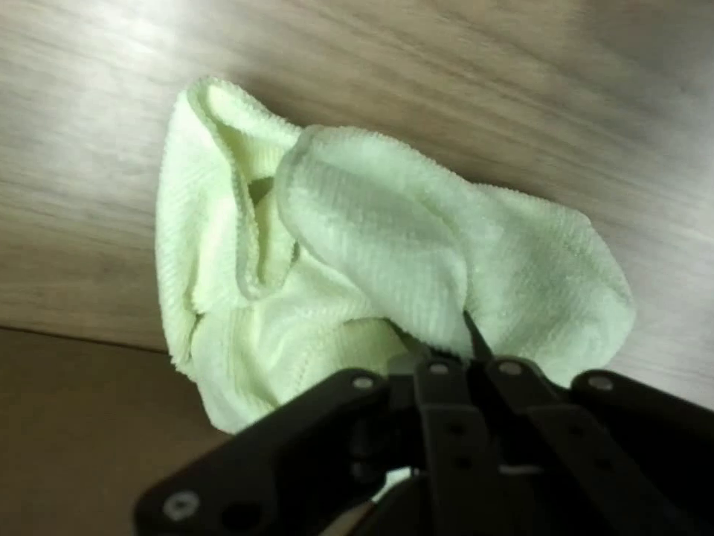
Out of the pale yellow-green cloth towel located at [372, 230] and the surface at [74, 326], the one further from the camera is the surface at [74, 326].
The distance separating the pale yellow-green cloth towel located at [372, 230] and the surface at [74, 326] is roughly 19.1 cm.
Out of the surface at [152, 321] and the surface at [531, 387], closest to the camera is the surface at [531, 387].
In the depth comparison of the surface at [198, 447] and the surface at [433, 241], the closer one is the surface at [433, 241].
distance from the surface at [531, 387] to the surface at [433, 241] is roughly 5.1 cm
The distance between the lens and the surface at [282, 100] is 23.4 cm.
